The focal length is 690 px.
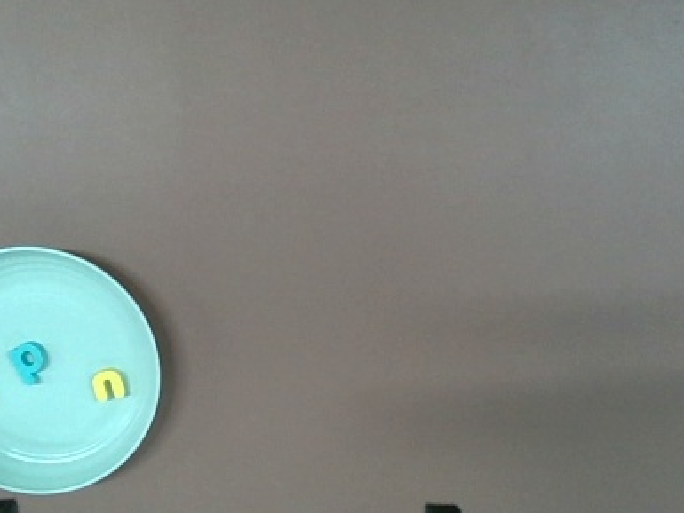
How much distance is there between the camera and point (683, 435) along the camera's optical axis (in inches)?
22.87

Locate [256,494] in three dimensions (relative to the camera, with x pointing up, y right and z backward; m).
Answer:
(-0.197, -0.071, -0.559)

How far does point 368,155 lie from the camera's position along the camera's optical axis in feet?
1.76

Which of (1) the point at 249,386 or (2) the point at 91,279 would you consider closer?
(2) the point at 91,279

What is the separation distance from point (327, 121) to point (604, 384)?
1.001 ft

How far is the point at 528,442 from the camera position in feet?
1.88

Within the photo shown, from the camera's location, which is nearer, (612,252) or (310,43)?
(310,43)

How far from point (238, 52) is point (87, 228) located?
18.0cm

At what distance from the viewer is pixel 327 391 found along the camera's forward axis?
554 millimetres

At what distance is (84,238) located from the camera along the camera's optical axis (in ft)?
1.72

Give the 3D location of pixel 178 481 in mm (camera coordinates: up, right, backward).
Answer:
(-186, -135, -553)

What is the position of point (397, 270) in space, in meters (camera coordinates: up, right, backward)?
(-0.011, 0.042, -0.547)

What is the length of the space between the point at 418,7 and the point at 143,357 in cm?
34.1

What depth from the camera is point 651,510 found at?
586mm

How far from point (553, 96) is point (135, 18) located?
32.2cm

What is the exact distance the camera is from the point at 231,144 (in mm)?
526

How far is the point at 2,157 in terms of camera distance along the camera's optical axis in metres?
0.51

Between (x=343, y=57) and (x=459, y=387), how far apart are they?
275 millimetres

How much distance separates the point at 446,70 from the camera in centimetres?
53.3

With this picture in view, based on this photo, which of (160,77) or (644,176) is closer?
(160,77)

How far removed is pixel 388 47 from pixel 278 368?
0.864 ft
